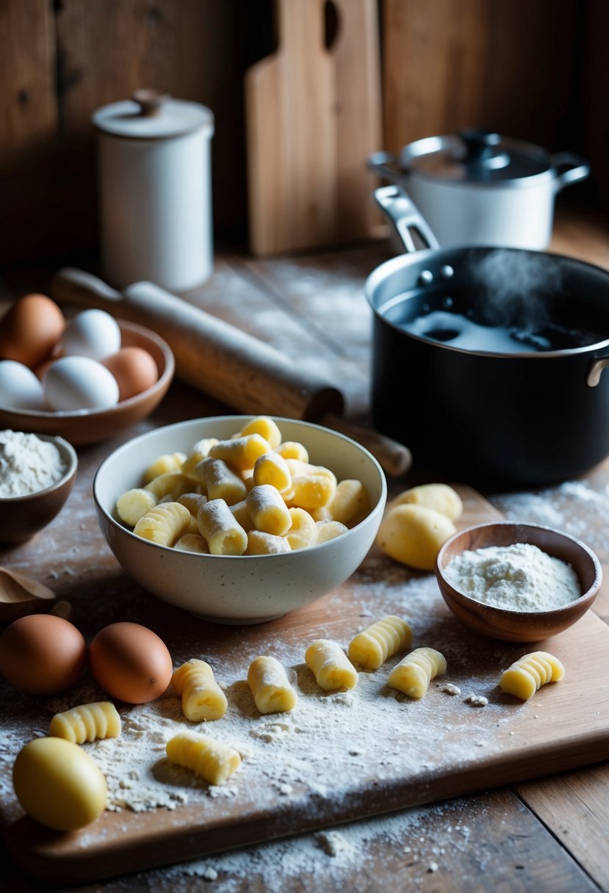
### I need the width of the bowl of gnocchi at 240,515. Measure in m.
0.197 metres

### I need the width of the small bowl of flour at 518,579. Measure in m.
0.113 metres

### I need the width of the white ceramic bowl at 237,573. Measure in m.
0.185 metres

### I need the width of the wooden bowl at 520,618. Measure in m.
0.112 metres

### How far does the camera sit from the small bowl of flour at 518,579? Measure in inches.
45.1 inches

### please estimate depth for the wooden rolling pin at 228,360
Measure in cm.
145.6 centimetres

